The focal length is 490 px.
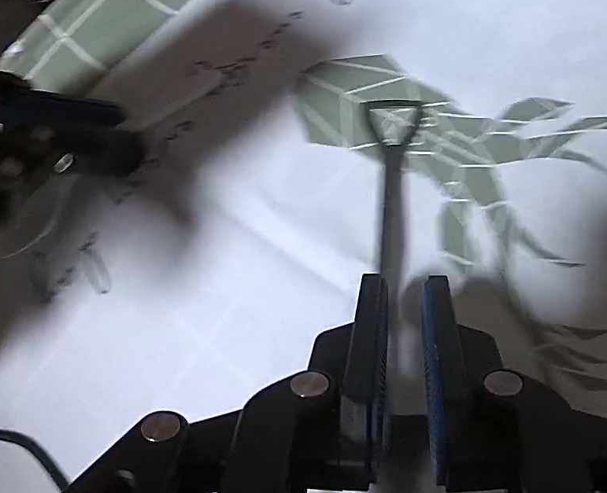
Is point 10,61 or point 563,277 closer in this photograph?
point 563,277

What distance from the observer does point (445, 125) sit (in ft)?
0.541

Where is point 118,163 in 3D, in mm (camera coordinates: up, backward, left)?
(30, -183, 75)

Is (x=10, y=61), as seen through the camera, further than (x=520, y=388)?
Yes

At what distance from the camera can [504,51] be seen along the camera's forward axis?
0.171 m

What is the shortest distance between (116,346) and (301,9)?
165 mm

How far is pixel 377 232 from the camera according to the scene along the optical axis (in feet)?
0.512

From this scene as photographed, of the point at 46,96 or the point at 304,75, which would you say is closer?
the point at 46,96

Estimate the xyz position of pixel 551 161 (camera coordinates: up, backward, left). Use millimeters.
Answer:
(28, -150, -85)

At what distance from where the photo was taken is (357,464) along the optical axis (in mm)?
69

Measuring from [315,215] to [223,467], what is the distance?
104 mm

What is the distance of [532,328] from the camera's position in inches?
5.23

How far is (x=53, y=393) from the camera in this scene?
163 mm

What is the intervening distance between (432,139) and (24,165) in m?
0.137

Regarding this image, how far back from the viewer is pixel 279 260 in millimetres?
160

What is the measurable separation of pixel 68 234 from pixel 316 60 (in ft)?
0.418

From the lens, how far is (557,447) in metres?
0.060

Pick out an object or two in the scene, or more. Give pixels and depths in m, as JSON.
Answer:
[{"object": "stiff metal spoon", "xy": [396, 175], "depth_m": 0.162}]
